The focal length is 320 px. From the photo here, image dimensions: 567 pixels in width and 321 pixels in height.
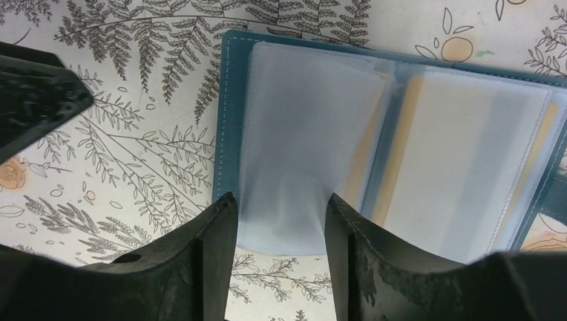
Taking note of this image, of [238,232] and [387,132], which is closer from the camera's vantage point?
[387,132]

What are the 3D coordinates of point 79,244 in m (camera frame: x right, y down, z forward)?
(-0.134, 0.055, 0.208)

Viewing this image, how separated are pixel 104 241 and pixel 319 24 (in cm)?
18.3

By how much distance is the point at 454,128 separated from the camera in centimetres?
13.8

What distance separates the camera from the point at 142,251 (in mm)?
83

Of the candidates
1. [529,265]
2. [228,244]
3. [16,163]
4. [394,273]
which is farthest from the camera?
[16,163]

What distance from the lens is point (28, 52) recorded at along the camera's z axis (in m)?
0.124

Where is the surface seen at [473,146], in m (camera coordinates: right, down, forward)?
(0.083, -0.006, 0.140)

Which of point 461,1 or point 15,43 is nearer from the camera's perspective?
point 461,1

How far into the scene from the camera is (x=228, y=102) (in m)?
0.160

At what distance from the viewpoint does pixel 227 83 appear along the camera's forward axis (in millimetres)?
157

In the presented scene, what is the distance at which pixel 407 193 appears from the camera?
0.491 ft

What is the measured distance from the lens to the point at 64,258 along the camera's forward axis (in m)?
0.214

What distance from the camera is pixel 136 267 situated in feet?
0.214

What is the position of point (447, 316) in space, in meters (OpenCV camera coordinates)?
(0.023, 0.022, 0.045)

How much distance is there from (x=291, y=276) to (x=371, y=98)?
0.117 meters

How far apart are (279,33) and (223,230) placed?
9.1 cm

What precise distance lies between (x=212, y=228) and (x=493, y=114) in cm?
12.4

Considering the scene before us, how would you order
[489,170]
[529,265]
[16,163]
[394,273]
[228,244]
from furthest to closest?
[16,163]
[489,170]
[228,244]
[394,273]
[529,265]

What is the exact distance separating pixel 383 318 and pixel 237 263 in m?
0.145

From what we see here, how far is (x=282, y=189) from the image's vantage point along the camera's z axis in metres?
0.154

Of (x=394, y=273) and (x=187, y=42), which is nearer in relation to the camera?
(x=394, y=273)

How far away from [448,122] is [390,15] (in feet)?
0.172
